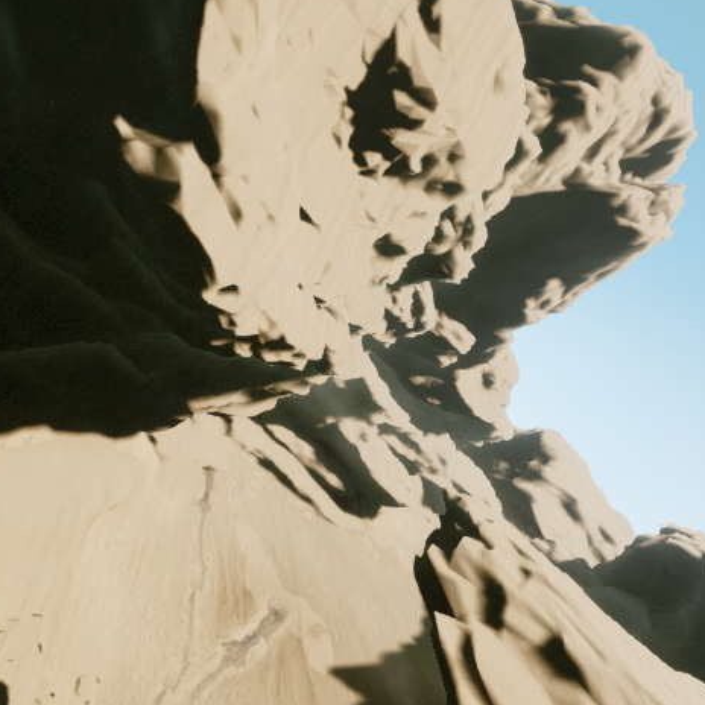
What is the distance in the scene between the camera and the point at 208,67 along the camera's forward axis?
27.5ft

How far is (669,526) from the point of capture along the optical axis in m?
53.3

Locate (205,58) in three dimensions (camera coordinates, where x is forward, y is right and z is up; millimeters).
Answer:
(8189, -2561, 5100)

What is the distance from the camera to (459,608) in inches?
403

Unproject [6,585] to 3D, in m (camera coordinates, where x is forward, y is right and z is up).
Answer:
(17.51, -12.91, -8.68)

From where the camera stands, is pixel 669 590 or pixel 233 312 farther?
pixel 669 590

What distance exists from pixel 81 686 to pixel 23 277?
17.3 meters

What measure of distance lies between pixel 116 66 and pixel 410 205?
15.0 metres

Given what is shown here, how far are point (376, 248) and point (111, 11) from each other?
16.2 metres

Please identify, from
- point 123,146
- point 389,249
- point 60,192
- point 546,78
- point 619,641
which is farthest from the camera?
point 546,78

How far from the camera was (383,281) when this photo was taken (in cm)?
2926

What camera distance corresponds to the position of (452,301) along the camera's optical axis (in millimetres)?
50635

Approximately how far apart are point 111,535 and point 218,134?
2398 cm

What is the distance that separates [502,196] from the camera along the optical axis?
3603 centimetres

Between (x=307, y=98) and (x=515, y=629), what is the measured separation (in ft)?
51.4

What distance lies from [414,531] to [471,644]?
146 ft

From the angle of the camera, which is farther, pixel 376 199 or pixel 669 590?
pixel 669 590

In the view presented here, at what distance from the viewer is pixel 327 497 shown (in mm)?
41058

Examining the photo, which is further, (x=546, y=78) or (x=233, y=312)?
(x=546, y=78)

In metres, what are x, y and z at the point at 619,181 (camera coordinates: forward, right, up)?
(47.29, 25.00, 16.19)

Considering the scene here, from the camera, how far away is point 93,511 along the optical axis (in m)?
22.5

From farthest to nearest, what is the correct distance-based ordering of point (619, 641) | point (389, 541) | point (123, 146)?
1. point (389, 541)
2. point (619, 641)
3. point (123, 146)

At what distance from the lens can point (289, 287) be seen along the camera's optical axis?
531 inches
